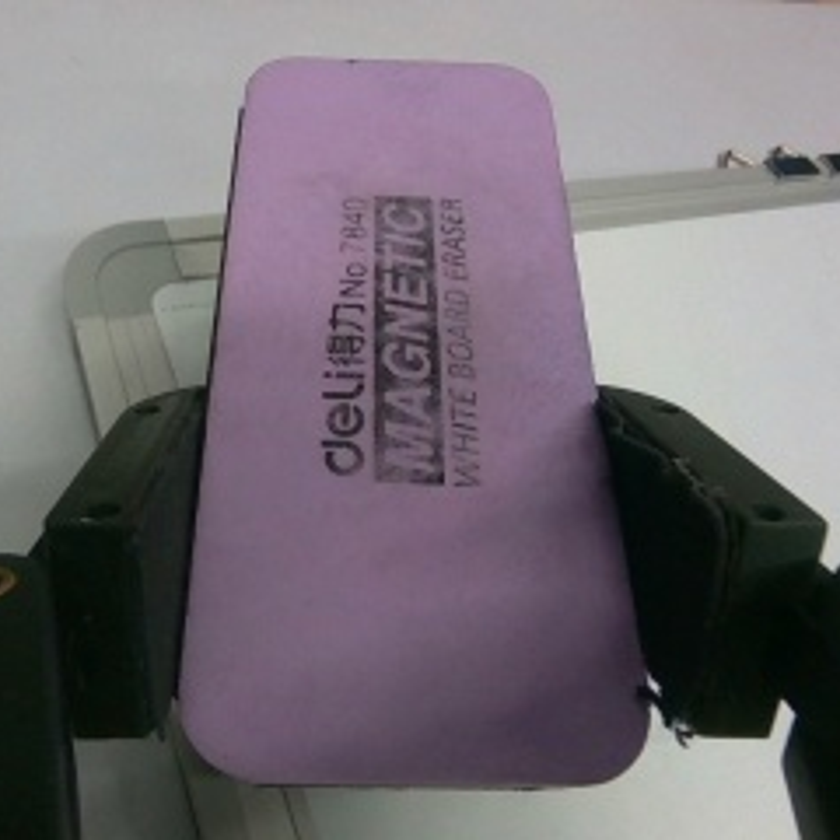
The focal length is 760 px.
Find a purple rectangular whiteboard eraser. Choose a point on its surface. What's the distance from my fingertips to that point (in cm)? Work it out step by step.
Where the fingertips would meet: at (390, 471), depth ≈ 11.4 cm
Purple rectangular whiteboard eraser: at (411, 656), depth ≈ 8.0 cm
Forward = object depth - fingertip depth = 8.0 - 11.4 = -3.4 cm
Right of the fingertips ≈ -0.1 cm
Down from the fingertips ≈ 1.7 cm
Distance = √(forward² + right² + down²) = √((-3.4)² + (-0.1)² + 1.7²) = 3.8 cm
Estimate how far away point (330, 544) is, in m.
0.084
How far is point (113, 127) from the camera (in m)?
0.203
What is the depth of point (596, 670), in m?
0.080
